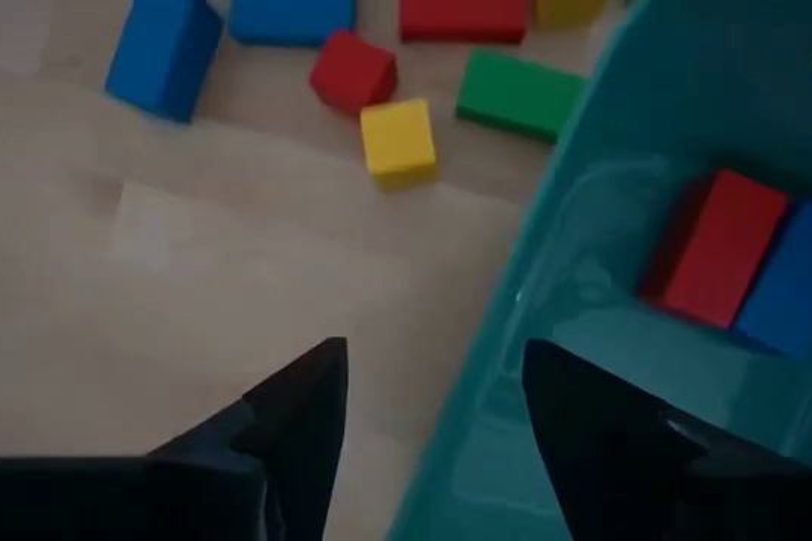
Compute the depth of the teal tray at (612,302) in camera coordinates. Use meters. Close to 0.232 m.
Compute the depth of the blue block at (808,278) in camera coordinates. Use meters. Close to 0.199 m.
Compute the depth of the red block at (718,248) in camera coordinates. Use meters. Close to 0.200 m.
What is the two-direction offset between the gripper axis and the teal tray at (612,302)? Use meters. The in-plane displacement from the gripper axis to the teal tray at (612,302) amounts to 0.095 m right and 0.039 m down.
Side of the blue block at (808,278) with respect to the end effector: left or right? Right, as far as I can tell.
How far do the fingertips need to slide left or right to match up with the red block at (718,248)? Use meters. Just about 0.125 m right.
